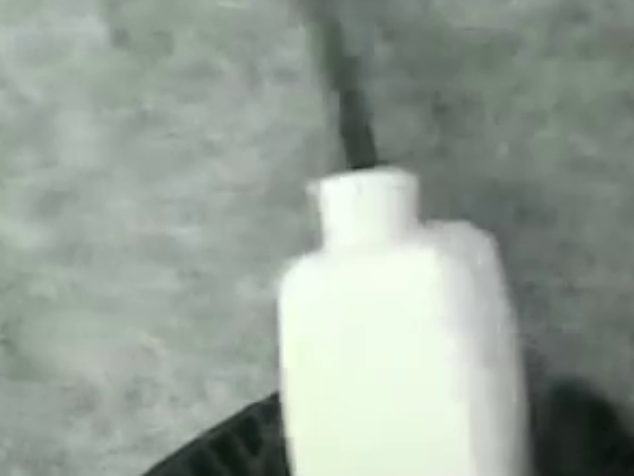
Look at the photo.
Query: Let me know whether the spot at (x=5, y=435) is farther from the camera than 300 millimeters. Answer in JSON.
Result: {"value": false}
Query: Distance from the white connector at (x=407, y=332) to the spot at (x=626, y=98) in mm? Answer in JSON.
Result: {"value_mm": 44}
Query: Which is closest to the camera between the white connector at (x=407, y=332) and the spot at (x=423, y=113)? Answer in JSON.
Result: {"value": "white connector at (x=407, y=332)"}
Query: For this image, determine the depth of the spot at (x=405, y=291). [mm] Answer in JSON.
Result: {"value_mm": 111}
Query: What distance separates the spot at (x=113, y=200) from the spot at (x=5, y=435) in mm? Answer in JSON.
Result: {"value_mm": 43}
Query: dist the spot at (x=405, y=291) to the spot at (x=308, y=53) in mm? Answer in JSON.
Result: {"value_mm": 41}
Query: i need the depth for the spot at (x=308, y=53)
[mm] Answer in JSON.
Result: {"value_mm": 134}
